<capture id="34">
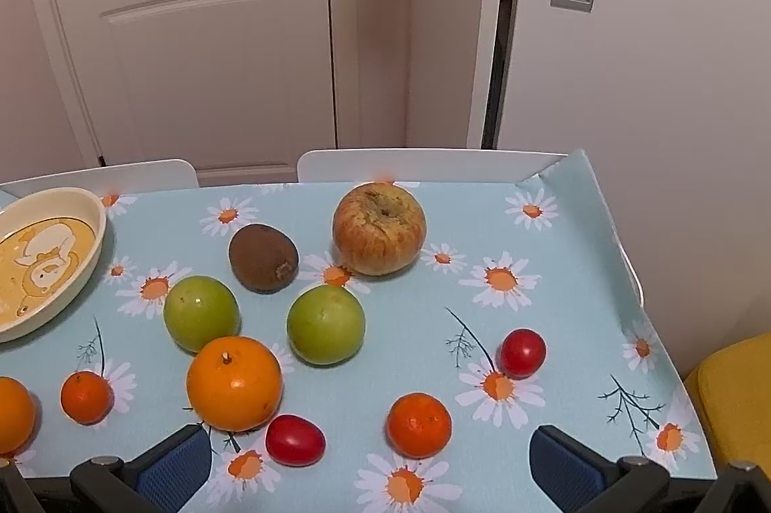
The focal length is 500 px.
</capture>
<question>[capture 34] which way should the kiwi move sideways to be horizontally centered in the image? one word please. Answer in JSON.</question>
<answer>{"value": "right"}</answer>
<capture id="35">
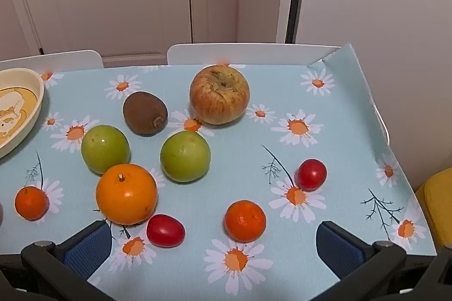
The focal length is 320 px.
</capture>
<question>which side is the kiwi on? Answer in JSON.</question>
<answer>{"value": "left"}</answer>
